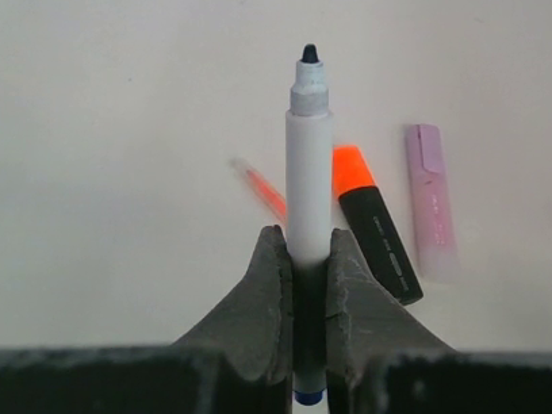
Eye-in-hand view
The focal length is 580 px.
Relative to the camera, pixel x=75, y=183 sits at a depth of 33.1 centimetres.
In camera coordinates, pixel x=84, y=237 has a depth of 31.5 centimetres.
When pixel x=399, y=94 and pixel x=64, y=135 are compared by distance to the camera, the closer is pixel x=64, y=135.
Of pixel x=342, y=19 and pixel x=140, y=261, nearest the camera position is pixel x=140, y=261.
